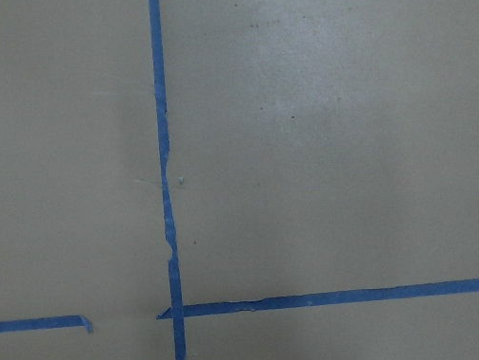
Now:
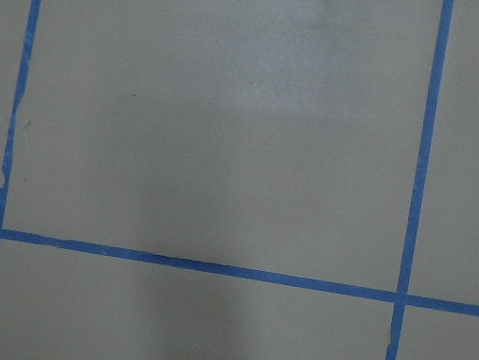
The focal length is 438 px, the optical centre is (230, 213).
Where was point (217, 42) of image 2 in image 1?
[370, 33]
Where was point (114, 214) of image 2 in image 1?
[307, 255]
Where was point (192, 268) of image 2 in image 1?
[421, 295]
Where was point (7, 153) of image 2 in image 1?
[167, 220]
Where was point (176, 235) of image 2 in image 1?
[389, 260]
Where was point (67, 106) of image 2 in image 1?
[221, 150]
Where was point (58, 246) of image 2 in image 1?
[252, 309]
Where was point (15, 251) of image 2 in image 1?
[204, 328]
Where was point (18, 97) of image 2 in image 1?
[164, 155]
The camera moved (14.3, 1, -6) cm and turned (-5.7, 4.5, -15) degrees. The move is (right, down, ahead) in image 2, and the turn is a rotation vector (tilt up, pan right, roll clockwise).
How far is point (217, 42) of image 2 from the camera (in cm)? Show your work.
In image 1: (370, 33)
Lens distortion: small
With the camera's turn undone = (370, 33) rotated by (5.7, -4.5, 15) degrees = (386, 25)
Parallax in x = 386 - 217 = 169 px
Pixels from centre = 386 - 230 = 156 px
Depth = (focal length · move right - pixels from centre · move ahead) / parallax = (438 · 14.3 - 156 · (-6)) / 169 = (6263.4 - (-936)) / 169 = 7199.4 / 169 = 42.6 cm
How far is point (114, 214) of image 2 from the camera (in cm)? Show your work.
In image 1: (307, 255)
Lens distortion: small
With the camera's turn undone = (307, 255) rotated by (5.7, -4.5, 15) degrees = (264, 225)
Parallax in x = 264 - 114 = 150 px
Pixels from centre = 264 - 230 = 34 px
Depth = (focal length · move right - pixels from centre · move ahead) / parallax = (438 · 14.3 - 34 · (-6)) / 150 = (6263.4 - (-204)) / 150 = 6467.4 / 150 = 43.1 cm
